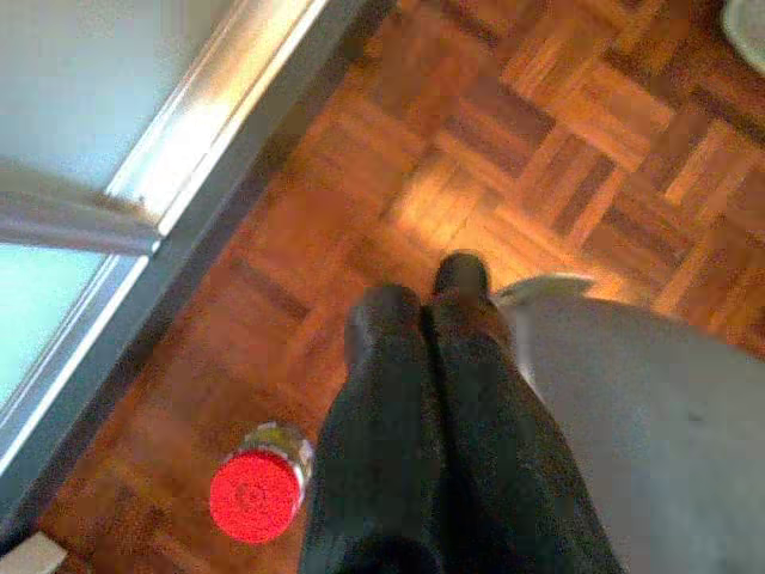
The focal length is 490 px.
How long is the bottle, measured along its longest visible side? 145 millimeters.
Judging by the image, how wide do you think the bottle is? 90 millimeters.
